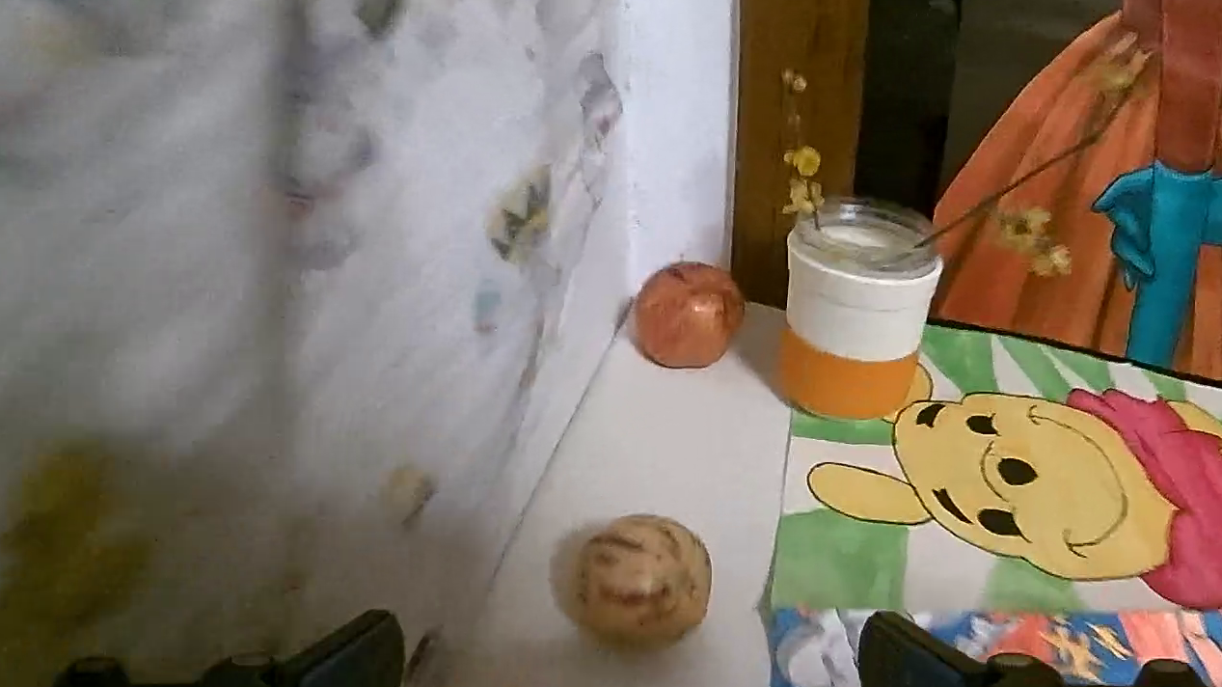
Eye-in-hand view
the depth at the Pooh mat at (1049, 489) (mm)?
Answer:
341mm or so.
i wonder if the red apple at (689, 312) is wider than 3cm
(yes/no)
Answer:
Yes.
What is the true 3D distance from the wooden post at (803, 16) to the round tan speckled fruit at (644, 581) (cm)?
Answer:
Roughly 32.7cm.
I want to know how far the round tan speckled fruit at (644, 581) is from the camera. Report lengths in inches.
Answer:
About 9.8in from the camera.
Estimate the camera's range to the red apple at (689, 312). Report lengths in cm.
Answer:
The depth is 39.8cm.
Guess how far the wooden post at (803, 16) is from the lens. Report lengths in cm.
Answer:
I'd say 35.4cm.
